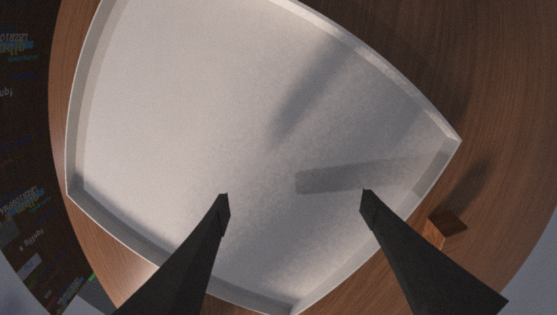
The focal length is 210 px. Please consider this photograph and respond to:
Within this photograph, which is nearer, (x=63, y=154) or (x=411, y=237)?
(x=411, y=237)

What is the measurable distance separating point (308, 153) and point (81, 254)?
0.78 metres

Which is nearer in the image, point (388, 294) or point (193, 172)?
point (193, 172)

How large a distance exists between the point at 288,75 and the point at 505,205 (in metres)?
0.32

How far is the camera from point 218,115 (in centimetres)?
12.3

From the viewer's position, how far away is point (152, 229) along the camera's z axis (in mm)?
158

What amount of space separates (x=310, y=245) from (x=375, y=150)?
0.294 feet

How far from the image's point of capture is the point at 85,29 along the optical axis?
0.329ft

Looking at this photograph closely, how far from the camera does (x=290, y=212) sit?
5.71 inches

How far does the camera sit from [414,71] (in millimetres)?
111

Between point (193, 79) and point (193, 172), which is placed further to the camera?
point (193, 172)

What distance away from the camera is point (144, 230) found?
0.524ft

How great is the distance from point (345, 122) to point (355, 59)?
4.0 cm

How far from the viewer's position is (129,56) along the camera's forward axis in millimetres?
110

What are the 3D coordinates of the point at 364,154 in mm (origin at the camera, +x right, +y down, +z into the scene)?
(57, -2, 129)

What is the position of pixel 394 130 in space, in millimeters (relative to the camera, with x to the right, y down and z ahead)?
(78, -18, 123)

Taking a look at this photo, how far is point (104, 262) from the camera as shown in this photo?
196 mm
